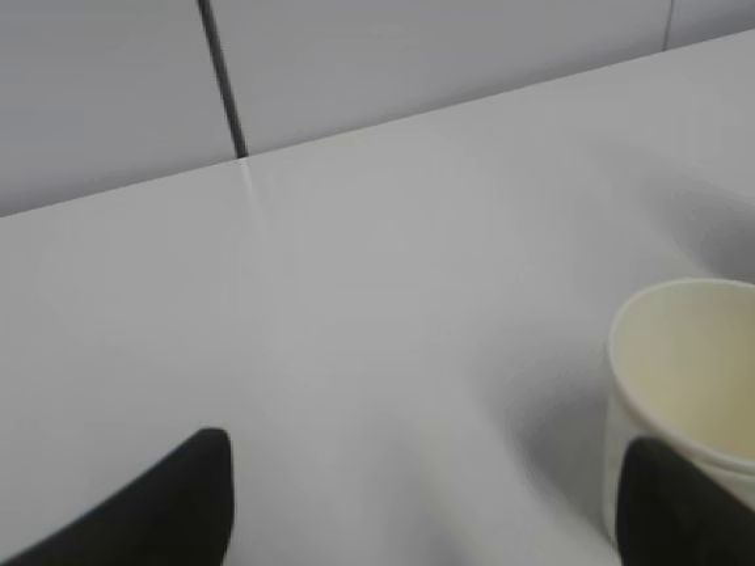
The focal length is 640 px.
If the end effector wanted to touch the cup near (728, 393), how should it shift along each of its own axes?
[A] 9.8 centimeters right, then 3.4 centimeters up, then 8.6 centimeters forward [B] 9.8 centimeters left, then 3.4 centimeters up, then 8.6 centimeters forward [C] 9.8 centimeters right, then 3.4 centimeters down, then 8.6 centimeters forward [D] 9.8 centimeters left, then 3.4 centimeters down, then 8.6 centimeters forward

[C] 9.8 centimeters right, then 3.4 centimeters down, then 8.6 centimeters forward

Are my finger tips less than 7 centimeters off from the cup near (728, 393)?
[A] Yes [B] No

[B] No

